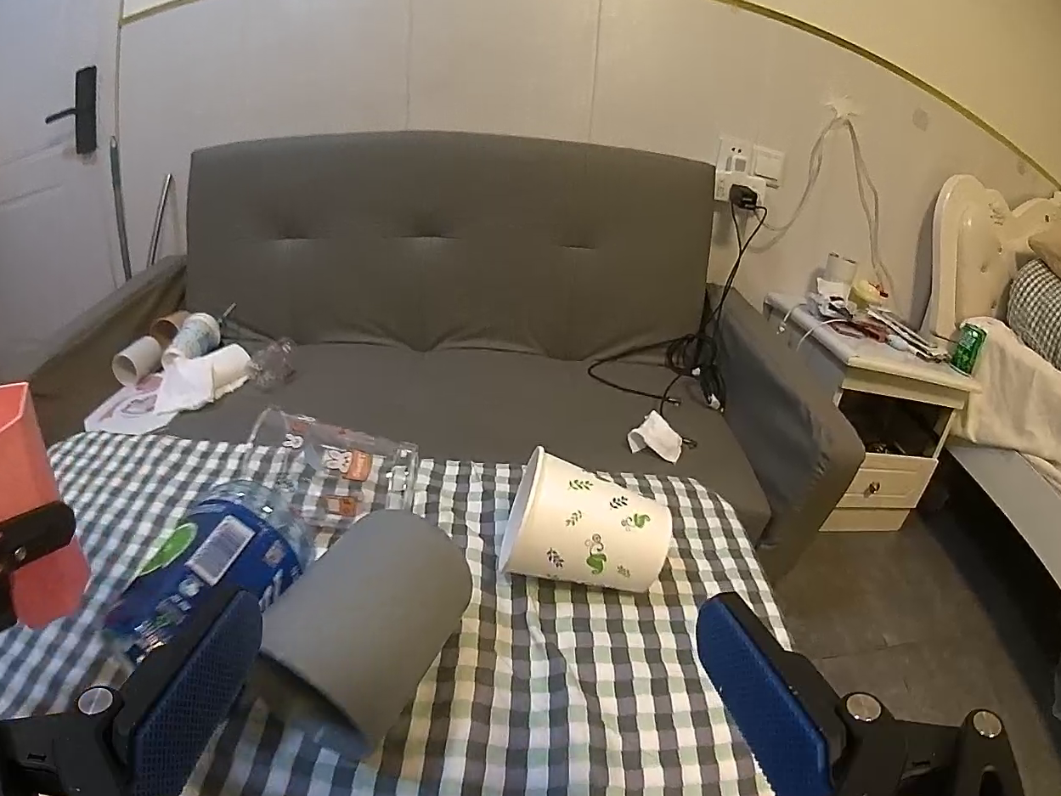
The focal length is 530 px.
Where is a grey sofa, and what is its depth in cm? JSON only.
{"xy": [448, 268], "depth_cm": 101.4}
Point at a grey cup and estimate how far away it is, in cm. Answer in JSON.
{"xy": [364, 625], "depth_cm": 18.7}
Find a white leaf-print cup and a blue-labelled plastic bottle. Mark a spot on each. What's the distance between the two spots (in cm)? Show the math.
White leaf-print cup: at (589, 523), depth ≈ 25.7 cm
Blue-labelled plastic bottle: at (219, 557), depth ≈ 20.8 cm
Offset in the image plane ≈ 17.0 cm
Depth offset = 25.7 − 20.8 = 4.9 cm
Straight-line distance = √(offset in the image plane² + depth offset²) = √(17.0² + 4.9²) = 17.7 cm
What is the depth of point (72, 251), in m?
1.125
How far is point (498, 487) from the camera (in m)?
0.359
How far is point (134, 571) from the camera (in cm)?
26.8
